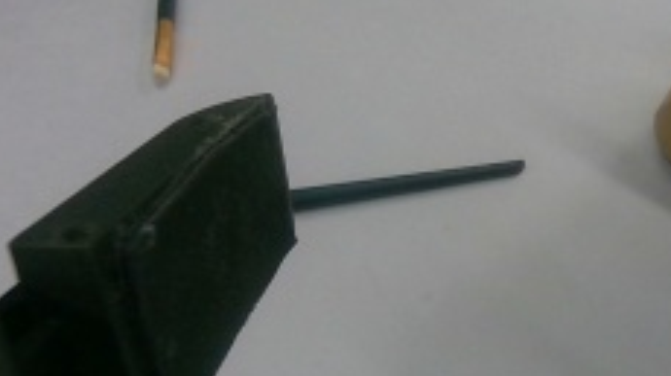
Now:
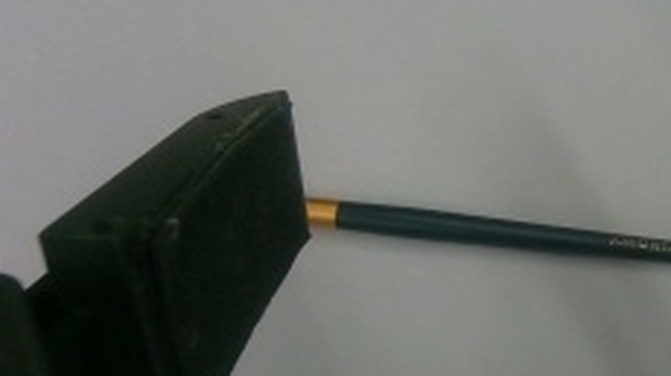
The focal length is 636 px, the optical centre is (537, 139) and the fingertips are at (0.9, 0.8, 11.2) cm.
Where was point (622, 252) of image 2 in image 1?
[445, 181]
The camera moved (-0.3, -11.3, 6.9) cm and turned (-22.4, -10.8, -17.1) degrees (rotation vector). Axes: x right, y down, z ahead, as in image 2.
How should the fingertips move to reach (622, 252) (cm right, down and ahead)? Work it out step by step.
In image 1: (445, 181)
Lens distortion: small
Without the rotation = (445, 181) rotated by (22.4, 10.8, 17.1) degrees = (594, -84)
Parallax in y = -84 - 252 = -336 px
Pixels from centre = -84 - 139 = -223 px
Depth = (focal length · move down - pixels from centre · move ahead) / parallax = (636 · (-11.3) - (-223) · 6.9) / (-336) = (-7186.8 - (-1538.7)) / (-336) = -5648.1 / (-336) = 16.8 cm
Right of the camera = (x - centre x) · depth / focal length = (622 - 537) · 16.8 / 636 = 2.2 cm
Down from the camera = (y - centre y) · depth / focal length = (252 - 139) · 16.8 / 636 = 3.0 cm
Offset = (right, down, depth) - fingertips = (2.2, 3.0, 16.8) - (0.9, 0.8, 11.2) = (1.3, 2.2, 5.6) cm
Between the fingers? no
